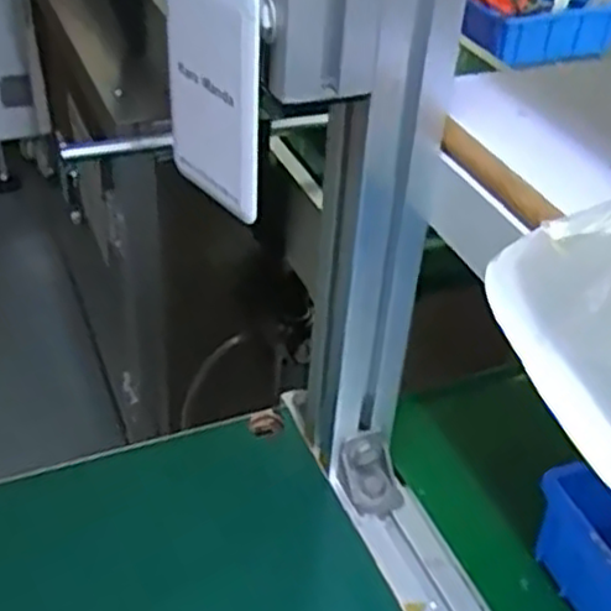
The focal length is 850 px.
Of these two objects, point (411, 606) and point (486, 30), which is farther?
point (486, 30)

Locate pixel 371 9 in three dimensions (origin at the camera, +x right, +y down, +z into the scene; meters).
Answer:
(0.026, -0.118, 0.342)

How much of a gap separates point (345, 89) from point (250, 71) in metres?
0.040

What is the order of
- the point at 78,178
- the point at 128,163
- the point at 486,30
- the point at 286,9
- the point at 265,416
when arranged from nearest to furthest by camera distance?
the point at 286,9, the point at 265,416, the point at 128,163, the point at 486,30, the point at 78,178

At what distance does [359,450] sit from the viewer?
507mm

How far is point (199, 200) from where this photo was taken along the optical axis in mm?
1013

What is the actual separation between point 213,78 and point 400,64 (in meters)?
0.080

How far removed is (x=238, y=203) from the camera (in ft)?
1.295

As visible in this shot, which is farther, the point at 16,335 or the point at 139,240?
the point at 16,335

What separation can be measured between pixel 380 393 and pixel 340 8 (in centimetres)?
23.3

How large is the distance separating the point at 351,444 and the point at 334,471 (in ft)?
0.076

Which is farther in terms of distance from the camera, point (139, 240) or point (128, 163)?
point (139, 240)

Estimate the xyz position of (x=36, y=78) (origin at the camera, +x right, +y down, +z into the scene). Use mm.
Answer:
(-497, -419, 1594)

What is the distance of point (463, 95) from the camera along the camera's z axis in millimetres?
391

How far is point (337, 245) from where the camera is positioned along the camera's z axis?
44.2 cm

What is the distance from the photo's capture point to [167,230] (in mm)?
1077

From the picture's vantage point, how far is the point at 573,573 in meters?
0.452

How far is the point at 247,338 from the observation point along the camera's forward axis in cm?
105.8

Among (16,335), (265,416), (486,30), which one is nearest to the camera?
(265,416)

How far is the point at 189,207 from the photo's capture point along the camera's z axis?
102.6 centimetres

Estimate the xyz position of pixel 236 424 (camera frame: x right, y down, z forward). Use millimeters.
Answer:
(-44, 77, 546)

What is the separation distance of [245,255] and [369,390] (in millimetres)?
646

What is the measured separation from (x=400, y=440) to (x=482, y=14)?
0.635 metres
